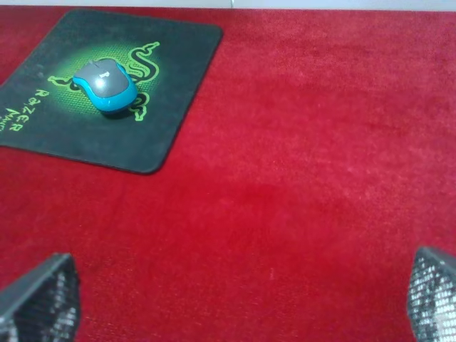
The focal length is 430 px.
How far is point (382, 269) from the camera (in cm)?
37.7
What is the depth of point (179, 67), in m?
0.573
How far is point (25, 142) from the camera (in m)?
0.501
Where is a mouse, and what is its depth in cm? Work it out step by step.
Pixel: (103, 80)
Opposite edges: (87, 63), (127, 107)
Span in pixels = √((127 - 87)² + (107 - 63)²) = 59 px
Physical span ≈ 7.3 cm
Distance from the camera = focal length · physical span / span in pixels = 430 · 7.3 / 59 = 53.2 cm
